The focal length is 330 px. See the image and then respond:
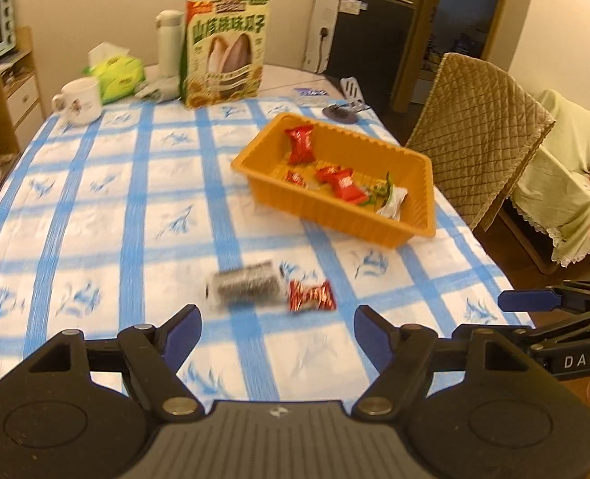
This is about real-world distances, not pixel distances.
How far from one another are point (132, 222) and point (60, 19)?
1.237 m

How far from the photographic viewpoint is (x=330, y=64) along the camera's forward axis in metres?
1.065

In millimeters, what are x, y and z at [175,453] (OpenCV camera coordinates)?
(-20, 37, 46)

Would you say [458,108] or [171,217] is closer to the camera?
[171,217]

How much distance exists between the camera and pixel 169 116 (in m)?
0.620

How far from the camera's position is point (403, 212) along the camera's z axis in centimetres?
50.4

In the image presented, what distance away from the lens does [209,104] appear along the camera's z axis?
679 millimetres

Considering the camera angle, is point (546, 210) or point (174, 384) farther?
point (546, 210)

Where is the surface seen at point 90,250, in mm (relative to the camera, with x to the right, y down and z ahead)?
(-256, 15, 363)

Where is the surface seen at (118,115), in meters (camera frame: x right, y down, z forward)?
(-0.376, -0.264, 0.605)

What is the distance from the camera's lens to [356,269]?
41.8 centimetres

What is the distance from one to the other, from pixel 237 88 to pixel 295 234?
0.442m

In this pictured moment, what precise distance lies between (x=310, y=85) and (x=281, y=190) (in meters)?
0.567

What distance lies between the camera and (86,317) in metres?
0.302

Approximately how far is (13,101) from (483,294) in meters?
1.537

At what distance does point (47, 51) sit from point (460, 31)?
4.307 metres

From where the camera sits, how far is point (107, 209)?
0.416 meters

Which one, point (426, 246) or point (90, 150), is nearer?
point (426, 246)

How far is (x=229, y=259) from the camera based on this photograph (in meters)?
0.395

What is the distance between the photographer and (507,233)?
72.27 inches

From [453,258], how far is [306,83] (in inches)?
25.65

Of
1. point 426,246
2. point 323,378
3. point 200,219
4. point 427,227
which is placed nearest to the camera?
point 323,378

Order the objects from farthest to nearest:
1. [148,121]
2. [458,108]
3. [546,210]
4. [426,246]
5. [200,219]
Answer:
1. [546,210]
2. [458,108]
3. [148,121]
4. [426,246]
5. [200,219]
